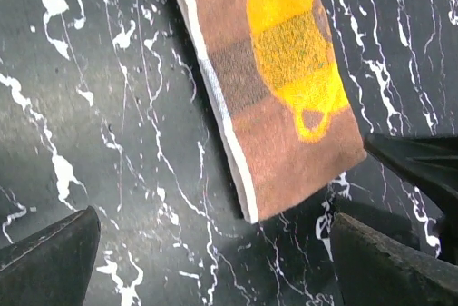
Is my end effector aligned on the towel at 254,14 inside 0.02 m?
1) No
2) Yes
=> 1)
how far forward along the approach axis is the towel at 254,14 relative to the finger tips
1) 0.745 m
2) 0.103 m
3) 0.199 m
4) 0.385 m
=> 3)
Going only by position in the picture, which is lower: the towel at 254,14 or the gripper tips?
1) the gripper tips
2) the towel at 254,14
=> 1)
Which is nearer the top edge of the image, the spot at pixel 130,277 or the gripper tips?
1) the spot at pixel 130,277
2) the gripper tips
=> 2)
